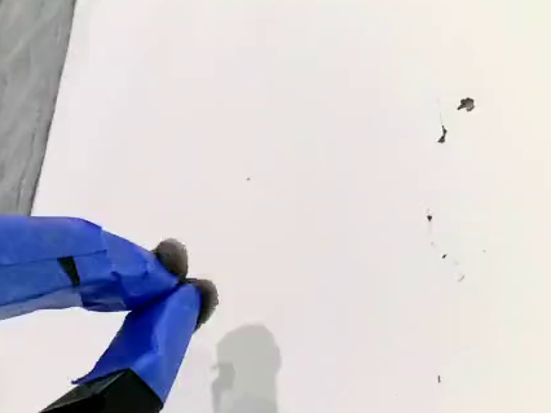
the spot at (x=391, y=303) depth: 138 mm
camera depth of the spot at (x=388, y=215): 146 mm
camera range to the spot at (x=186, y=168): 199 mm
the spot at (x=300, y=29) camera depth: 190 mm
distance from camera to the spot at (x=480, y=214): 132 mm
